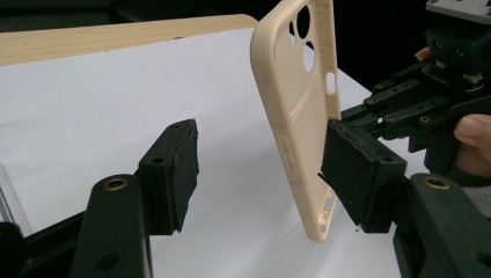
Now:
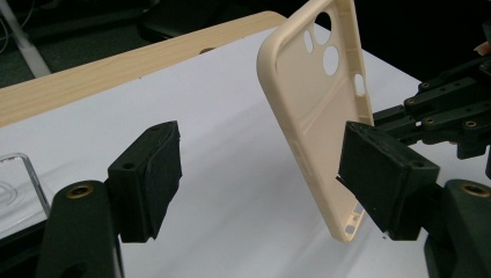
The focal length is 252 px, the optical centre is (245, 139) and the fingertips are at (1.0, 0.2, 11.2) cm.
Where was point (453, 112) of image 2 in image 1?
[408, 110]
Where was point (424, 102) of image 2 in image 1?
[380, 101]
